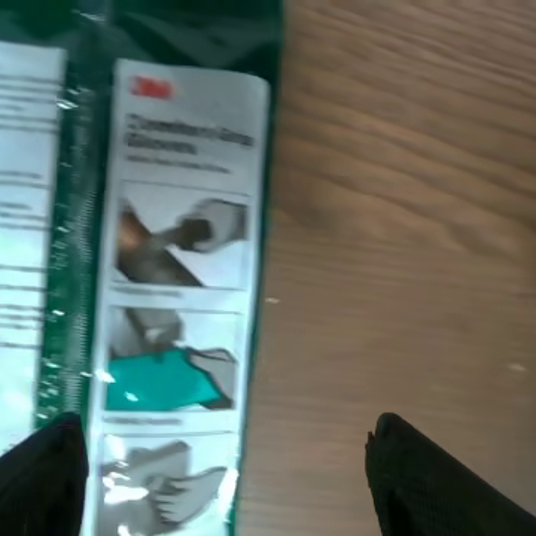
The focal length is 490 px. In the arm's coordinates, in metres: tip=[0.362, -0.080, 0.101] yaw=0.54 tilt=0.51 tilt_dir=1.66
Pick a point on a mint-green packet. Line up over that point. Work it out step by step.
Mint-green packet: pixel (93, 113)
Going straight down, the gripper lands at: (168, 356)
Error right in the image ≈ -0.029 m
Error up in the image ≈ 0.091 m
Image right, in the arm's axes = (cos(yaw), sin(yaw)) = (cos(0.54), sin(0.54)) = (0.858, 0.514)
Image up, in the arm's axes = (-sin(yaw), cos(yaw)) = (-0.514, 0.858)
Move = error right × image right + error up × image up = -0.029 × (0.858, 0.514) + 0.091 × (-0.514, 0.858) = (-0.072, 0.063) m
Target = tip + move = (0.362, -0.080) + (-0.072, 0.063) = (0.290, -0.017) m
Length of the move = √((-0.072)² + 0.063²) = 0.096 m
Lined up before the move (within 0.02 m)? 0.096 ≥ 0.02, so no
